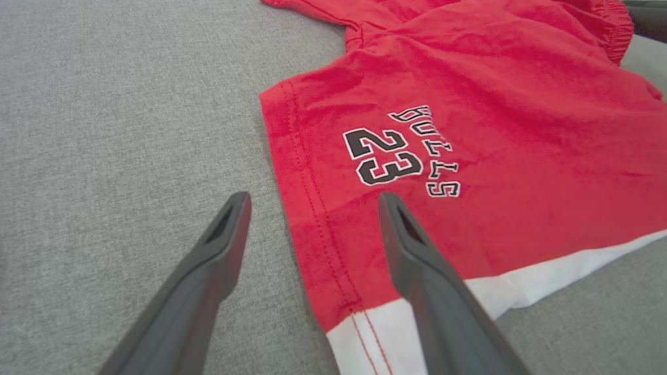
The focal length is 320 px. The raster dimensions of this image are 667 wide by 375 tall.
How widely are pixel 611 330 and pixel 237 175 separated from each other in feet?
0.636

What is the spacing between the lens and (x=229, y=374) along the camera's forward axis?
106mm

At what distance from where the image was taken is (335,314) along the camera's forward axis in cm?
12.1

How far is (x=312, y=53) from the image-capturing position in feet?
0.683

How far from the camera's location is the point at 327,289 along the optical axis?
12.5 centimetres

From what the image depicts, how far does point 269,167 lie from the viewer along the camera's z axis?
0.151 m

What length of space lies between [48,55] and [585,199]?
0.312 meters

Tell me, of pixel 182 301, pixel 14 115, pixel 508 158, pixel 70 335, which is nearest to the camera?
pixel 182 301

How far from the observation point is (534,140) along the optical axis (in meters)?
0.198

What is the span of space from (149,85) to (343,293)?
0.147 metres

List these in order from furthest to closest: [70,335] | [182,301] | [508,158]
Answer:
[508,158], [70,335], [182,301]

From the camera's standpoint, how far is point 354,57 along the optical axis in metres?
0.189

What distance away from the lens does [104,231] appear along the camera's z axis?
11.7cm

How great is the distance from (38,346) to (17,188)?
0.219 ft

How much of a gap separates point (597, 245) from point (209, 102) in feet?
0.711

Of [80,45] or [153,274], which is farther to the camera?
[80,45]

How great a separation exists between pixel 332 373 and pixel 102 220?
0.354ft

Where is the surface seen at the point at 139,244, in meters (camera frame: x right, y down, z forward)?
(-0.077, 0.022, 0.118)

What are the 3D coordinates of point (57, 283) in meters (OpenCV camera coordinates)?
(-0.100, 0.035, 0.103)

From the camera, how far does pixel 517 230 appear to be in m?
0.164

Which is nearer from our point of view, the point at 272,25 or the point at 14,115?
the point at 14,115

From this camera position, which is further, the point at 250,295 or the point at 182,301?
the point at 250,295

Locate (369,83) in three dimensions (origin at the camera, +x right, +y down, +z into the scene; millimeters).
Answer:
(21, -62, 190)
